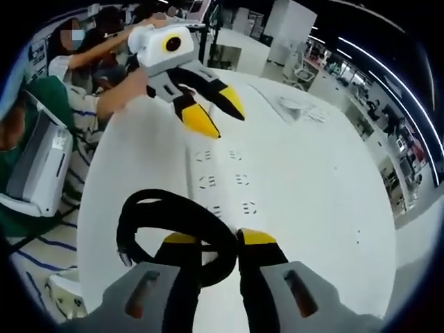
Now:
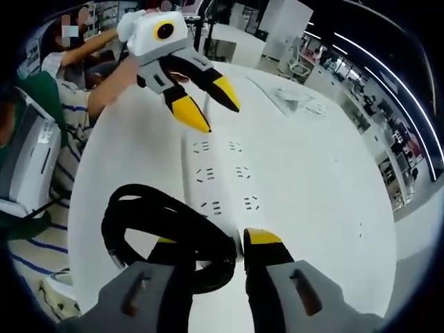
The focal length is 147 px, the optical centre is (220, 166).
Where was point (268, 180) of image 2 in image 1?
[267, 187]
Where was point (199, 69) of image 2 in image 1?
[205, 80]
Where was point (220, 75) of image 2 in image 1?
[226, 86]
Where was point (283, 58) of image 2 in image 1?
[288, 63]
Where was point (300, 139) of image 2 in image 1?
[301, 147]
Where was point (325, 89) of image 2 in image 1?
[329, 95]
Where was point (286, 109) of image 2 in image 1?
[288, 117]
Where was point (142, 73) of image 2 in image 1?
[152, 83]
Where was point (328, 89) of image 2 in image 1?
[332, 95]
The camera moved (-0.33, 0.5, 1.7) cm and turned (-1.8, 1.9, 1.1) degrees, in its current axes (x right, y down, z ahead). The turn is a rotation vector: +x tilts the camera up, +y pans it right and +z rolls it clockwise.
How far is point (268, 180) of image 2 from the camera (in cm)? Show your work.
In image 1: (267, 187)
Lens distortion: small
Corrected for the turn = (267, 187) rotated by (1.8, -1.9, -1.1) degrees = (262, 181)
Parallax in x = 262 - 268 = -6 px, too small to triangulate
Depth by eye ≈ 24.0 cm
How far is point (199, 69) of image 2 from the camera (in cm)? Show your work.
In image 1: (205, 80)
Lens distortion: too large to triangulate
Depth by eye ≈ 16.9 cm
